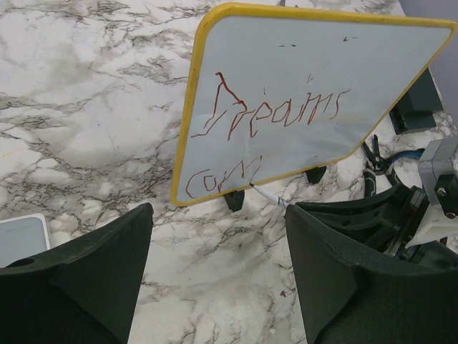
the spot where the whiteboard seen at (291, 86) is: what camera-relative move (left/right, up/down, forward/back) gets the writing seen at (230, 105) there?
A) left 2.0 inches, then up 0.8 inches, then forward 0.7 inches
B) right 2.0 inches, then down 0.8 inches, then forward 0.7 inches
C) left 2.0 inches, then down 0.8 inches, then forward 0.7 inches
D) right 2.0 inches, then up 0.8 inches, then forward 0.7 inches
D
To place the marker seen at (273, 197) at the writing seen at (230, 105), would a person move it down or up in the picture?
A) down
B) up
B
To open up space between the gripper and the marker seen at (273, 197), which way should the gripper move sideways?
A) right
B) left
B
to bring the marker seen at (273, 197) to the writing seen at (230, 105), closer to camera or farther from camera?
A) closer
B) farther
A
